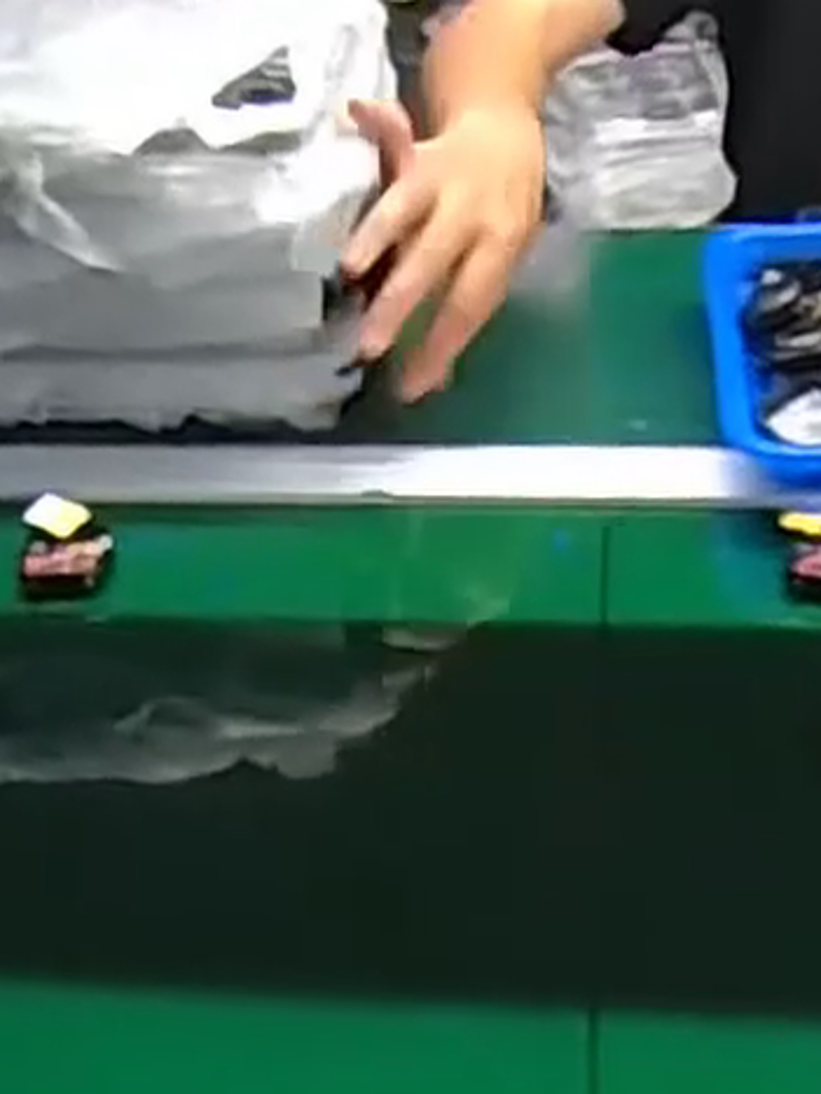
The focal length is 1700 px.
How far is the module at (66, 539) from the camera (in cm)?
72.4
